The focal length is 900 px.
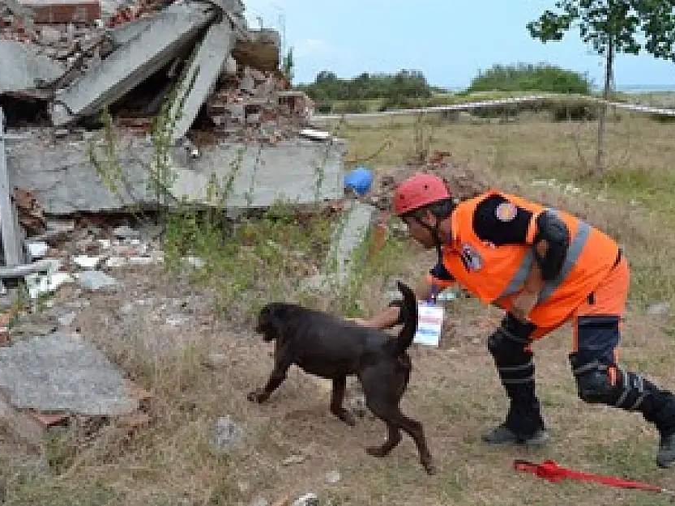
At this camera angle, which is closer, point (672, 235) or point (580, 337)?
point (580, 337)

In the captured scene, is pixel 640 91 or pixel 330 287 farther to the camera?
pixel 640 91

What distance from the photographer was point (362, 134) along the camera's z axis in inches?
787

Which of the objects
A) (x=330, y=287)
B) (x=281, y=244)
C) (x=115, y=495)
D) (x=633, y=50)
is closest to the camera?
(x=115, y=495)

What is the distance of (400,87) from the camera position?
34441 mm

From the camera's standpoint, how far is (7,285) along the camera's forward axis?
655 centimetres

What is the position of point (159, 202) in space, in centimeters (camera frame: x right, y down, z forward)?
(-149, -42, 751)

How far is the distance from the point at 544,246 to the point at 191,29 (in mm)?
4821

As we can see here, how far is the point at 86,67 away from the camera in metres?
7.67

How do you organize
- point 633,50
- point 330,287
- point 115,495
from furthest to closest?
point 633,50 > point 330,287 > point 115,495

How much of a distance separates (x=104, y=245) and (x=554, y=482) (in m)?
4.47

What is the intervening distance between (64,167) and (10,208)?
2.64 ft

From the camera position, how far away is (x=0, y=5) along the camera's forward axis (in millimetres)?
7848

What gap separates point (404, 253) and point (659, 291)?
214 centimetres

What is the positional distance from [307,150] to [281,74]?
109cm

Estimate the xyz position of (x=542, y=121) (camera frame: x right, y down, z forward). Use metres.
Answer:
(5.66, -3.65, 25.17)

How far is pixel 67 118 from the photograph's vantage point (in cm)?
765

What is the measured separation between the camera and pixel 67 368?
4.42 meters

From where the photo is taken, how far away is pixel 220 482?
3902 millimetres

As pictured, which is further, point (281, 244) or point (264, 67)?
point (264, 67)

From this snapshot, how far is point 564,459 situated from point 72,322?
3100 millimetres

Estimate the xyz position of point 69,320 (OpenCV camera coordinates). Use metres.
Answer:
(-1.73, 0.43, 5.76)

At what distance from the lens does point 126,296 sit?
20.7 feet
